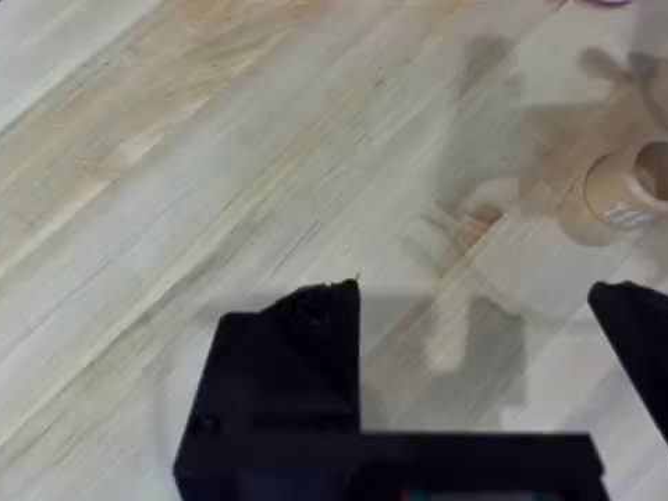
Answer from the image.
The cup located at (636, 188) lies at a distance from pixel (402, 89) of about 0.190 m.
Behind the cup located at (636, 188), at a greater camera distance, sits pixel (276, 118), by 0.072 m.
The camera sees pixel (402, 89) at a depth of 0.411 m.
